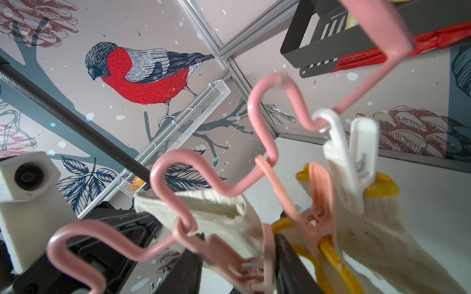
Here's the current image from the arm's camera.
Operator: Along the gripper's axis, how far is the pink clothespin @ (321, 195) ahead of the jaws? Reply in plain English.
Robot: Depth-wise, along the approach, the pink clothespin @ (321, 195) lies in front of the fingers by 2.2 centimeters.
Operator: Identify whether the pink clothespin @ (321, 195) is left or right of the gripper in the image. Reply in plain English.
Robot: In the photo, the pink clothespin @ (321, 195) is found to the right of the gripper.
